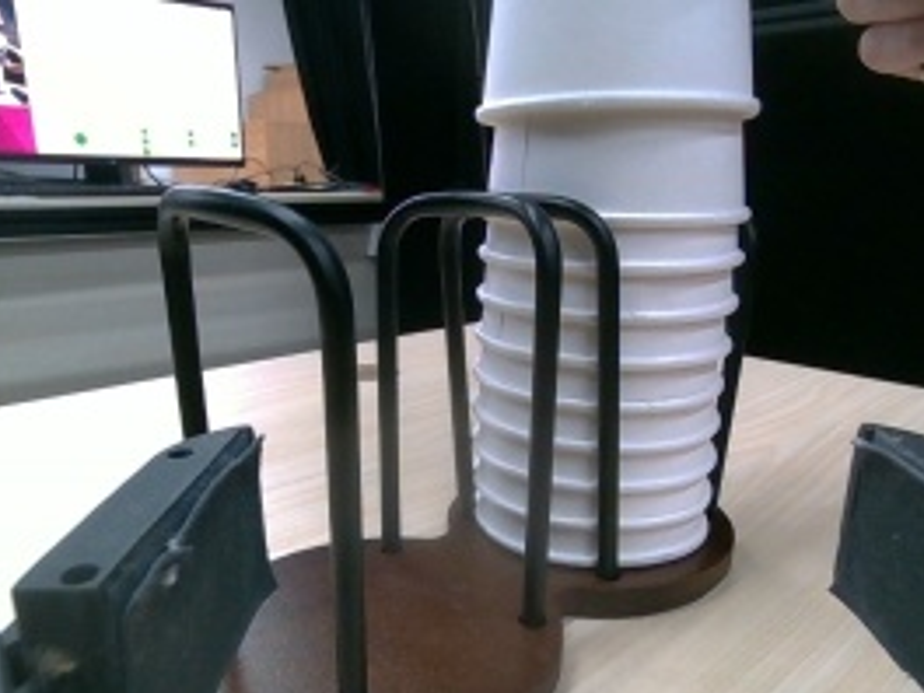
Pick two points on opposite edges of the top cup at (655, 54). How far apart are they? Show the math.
True size ≈ 7.6 cm
Edges: (491, 54), (750, 54)
Size in the image = 750 − 491 = 259 px
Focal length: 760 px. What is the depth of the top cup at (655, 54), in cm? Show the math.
Distance from the camera = focal length × true size / size in the image = 760 × 7.6 / 259 = 22.3 cm
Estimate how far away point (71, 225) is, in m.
1.302
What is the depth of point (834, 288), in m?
0.799
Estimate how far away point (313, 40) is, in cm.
208.2
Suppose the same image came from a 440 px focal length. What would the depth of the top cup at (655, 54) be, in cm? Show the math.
Distance from the camera = focal length × true size / size in the image = 440 × 7.6 / 259 = 12.9 cm
